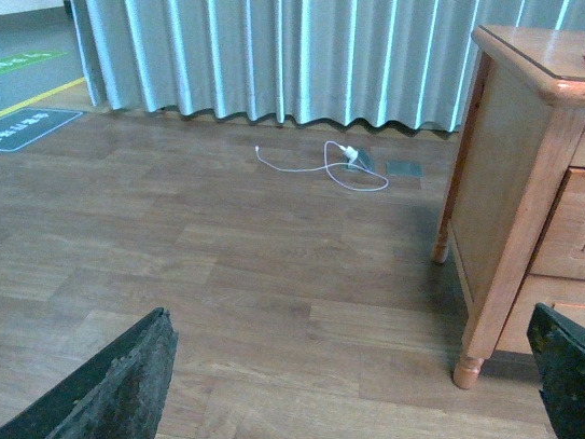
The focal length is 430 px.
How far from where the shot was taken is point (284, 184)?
1332mm

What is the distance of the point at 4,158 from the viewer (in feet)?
4.687

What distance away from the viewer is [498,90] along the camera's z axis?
2.135 feet

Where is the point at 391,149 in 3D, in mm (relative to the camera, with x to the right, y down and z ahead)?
(368, -259, 1596)

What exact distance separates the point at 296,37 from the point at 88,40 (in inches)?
32.24

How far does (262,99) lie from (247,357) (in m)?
1.208

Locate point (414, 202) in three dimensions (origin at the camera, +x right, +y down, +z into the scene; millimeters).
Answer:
(362, -51, 1269)

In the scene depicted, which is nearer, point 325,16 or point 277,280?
point 277,280

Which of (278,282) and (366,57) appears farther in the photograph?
(366,57)

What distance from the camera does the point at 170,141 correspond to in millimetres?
1585

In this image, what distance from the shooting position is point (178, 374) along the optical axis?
0.733 meters

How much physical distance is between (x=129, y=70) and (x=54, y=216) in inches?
33.32

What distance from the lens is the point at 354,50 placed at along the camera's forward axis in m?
1.592

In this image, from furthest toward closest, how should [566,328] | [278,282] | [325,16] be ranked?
[325,16], [278,282], [566,328]

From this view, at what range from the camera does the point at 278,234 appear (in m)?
1.103

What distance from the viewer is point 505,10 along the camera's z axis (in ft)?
4.668

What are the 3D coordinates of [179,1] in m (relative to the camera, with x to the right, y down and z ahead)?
(-0.405, -0.780, 1.579)

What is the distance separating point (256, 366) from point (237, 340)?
74mm

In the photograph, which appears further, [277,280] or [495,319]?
[277,280]

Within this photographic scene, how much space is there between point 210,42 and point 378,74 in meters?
0.634

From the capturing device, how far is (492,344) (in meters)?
0.635

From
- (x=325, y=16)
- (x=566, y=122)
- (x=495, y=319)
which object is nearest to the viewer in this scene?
(x=566, y=122)

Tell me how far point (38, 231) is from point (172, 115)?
0.871 meters
